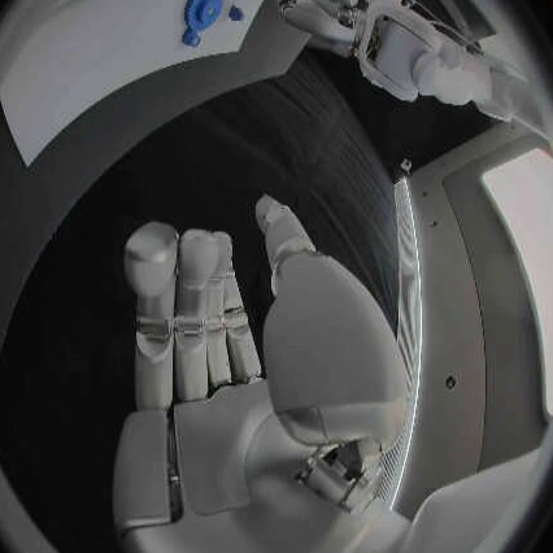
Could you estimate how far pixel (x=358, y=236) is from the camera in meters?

around 1.121 m

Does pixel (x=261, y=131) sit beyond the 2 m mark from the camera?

nope

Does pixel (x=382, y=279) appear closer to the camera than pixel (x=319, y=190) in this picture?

nope

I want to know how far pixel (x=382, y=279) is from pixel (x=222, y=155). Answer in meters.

around 1.256 m

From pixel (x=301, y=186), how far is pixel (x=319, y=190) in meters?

around 0.157 m

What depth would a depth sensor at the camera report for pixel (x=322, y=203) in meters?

around 0.956 m

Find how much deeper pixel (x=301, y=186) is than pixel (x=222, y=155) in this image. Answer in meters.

around 0.234 m

